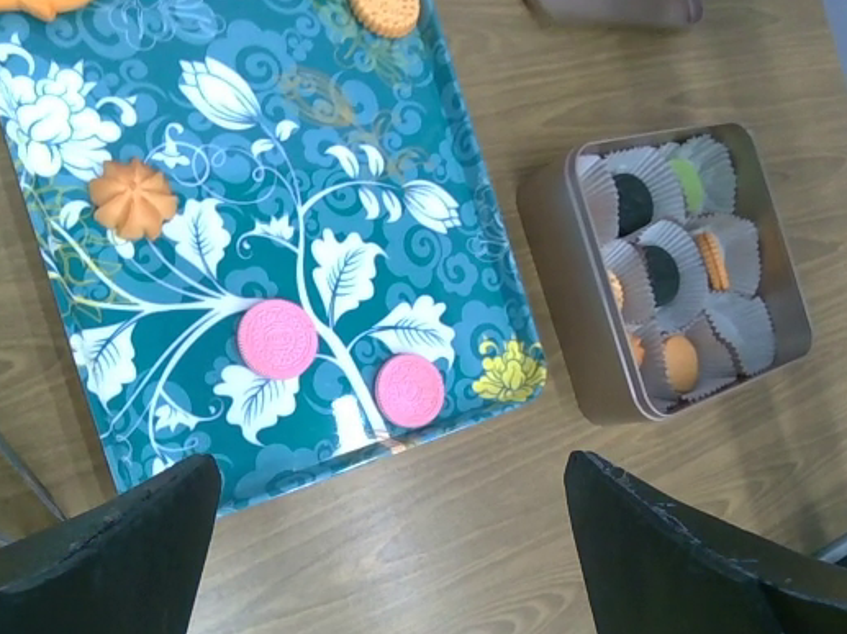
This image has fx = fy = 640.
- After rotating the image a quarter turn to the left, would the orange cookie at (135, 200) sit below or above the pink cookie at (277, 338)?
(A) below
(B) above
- A
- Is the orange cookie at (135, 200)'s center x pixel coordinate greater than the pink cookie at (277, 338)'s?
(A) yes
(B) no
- B
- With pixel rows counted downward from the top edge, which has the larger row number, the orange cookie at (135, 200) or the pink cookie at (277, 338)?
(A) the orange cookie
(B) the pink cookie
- B
